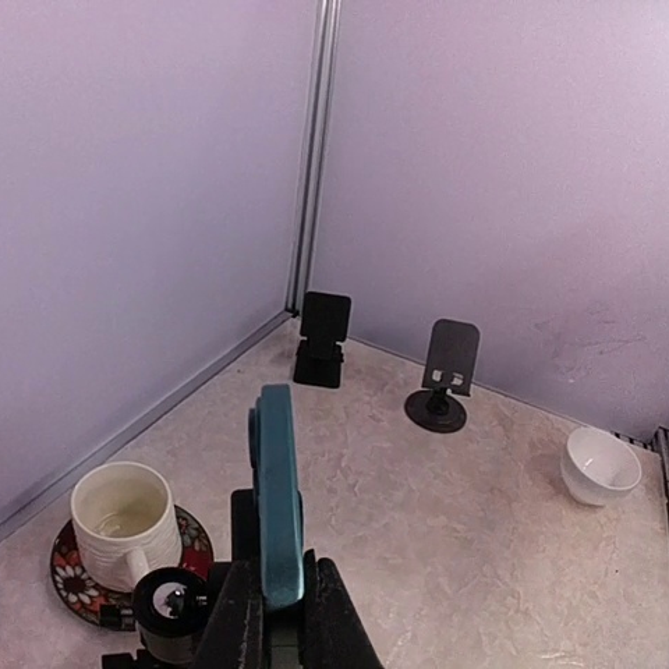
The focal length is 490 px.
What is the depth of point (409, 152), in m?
0.746
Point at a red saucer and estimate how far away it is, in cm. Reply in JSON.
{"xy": [77, 591], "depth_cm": 39.0}
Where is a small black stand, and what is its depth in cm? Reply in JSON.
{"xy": [436, 411], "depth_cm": 68.4}
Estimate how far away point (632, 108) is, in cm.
53.2
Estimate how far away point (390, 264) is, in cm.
84.3
